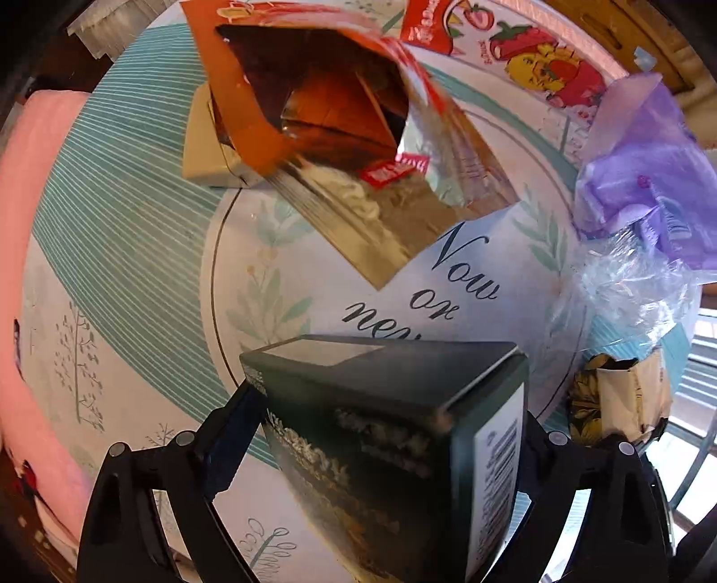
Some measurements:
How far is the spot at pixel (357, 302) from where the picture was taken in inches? 4.8 in
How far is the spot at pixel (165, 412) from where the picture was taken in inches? 4.4 in
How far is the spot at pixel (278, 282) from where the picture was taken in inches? 4.6 in
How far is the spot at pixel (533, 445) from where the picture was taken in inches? 2.6 in
